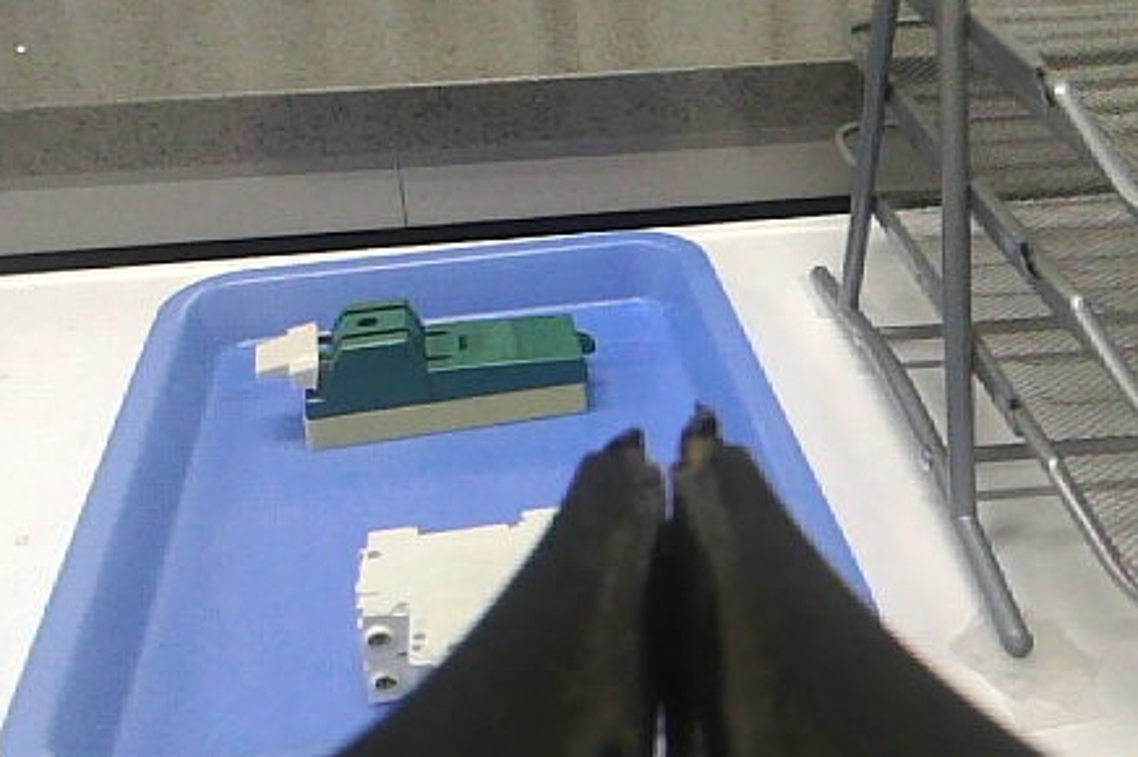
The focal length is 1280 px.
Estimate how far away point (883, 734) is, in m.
0.071
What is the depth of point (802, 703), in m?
0.074
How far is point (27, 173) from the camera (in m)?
0.688
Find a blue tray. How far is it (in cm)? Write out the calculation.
Position in the image: (194, 661)
Edge pixels: (51, 598), (758, 365)
Apparent size = sqrt((758 - 51)^2 + (598 - 365)^2) = 744 px
Physical size: about 27.4 cm
Distance from the camera = focal length * physical size / apparent size = 1280 * 27.4 / 744 = 47.1 cm
